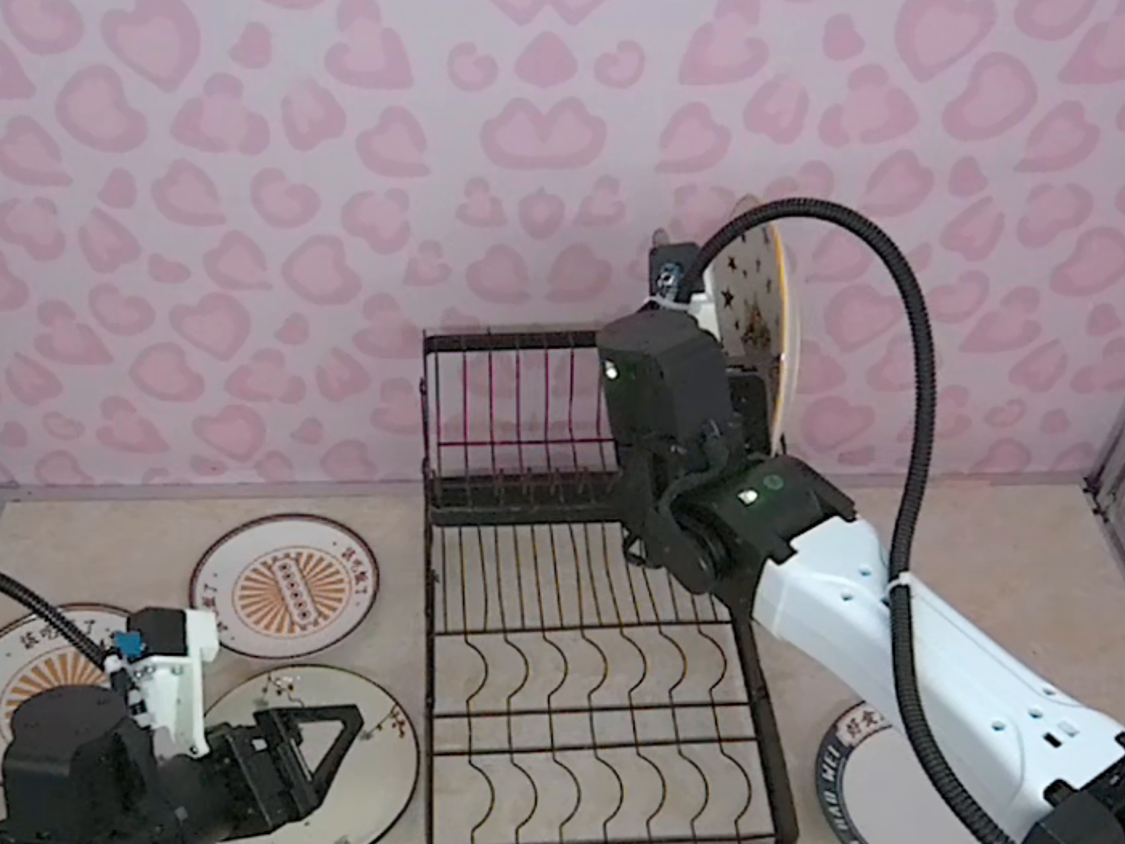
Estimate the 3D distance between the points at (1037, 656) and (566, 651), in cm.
43.1
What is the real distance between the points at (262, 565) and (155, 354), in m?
0.223
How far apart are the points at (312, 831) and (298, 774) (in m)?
0.306
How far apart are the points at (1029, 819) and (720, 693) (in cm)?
52.2
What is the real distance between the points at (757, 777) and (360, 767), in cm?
33.3
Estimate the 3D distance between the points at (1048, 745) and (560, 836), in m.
0.482
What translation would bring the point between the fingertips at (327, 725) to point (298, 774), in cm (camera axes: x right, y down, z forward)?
-0.6, 1.8, -8.9
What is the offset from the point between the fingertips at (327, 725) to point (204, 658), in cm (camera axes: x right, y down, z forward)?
-6.6, -4.8, -6.4
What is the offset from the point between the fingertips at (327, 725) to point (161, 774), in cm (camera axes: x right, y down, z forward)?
-8.3, 1.7, -9.7
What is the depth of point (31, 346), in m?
1.133
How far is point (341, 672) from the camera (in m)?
1.073
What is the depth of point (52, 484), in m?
1.272
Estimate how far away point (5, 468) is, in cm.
125.1
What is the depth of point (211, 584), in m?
1.146
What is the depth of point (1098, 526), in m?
1.217
